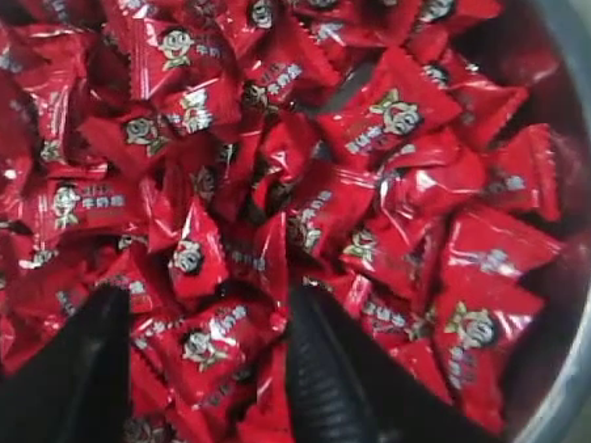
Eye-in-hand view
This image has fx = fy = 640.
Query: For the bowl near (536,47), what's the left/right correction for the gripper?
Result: right 9.6 cm
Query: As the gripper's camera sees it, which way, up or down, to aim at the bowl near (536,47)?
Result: up
